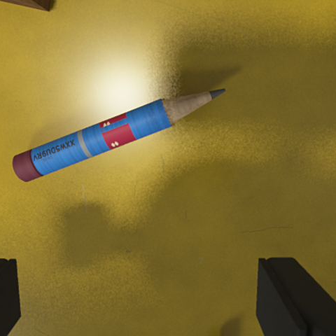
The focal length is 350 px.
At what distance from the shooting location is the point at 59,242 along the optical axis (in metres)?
0.18

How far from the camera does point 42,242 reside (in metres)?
0.18

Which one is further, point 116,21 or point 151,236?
point 151,236

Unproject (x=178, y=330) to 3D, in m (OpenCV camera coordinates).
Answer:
(0.006, 0.090, 0.195)

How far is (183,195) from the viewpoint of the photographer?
179 mm

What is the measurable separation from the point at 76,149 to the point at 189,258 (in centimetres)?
8.1

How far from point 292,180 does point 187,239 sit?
62mm

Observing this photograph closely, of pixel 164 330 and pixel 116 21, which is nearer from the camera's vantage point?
pixel 116 21

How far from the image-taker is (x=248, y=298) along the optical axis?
19.1 centimetres

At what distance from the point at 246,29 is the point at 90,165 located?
0.324ft

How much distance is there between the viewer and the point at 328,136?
172 mm

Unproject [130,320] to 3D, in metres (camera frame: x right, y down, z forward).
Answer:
(-0.021, 0.084, 0.194)

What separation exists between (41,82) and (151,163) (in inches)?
2.55

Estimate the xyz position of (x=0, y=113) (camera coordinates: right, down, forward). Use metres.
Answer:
(-0.081, -0.026, 0.172)

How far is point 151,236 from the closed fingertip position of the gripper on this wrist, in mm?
77

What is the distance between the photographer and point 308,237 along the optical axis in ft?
0.60

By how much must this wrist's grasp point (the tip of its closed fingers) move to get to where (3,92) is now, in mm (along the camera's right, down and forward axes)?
(-70, -72, 63)

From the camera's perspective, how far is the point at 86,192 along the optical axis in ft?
0.59

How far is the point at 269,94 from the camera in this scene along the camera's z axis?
0.17 metres

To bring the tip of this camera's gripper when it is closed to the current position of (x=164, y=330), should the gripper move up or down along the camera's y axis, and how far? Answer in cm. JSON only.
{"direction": "down", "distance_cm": 5.4}

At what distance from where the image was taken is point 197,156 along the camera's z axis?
175 mm
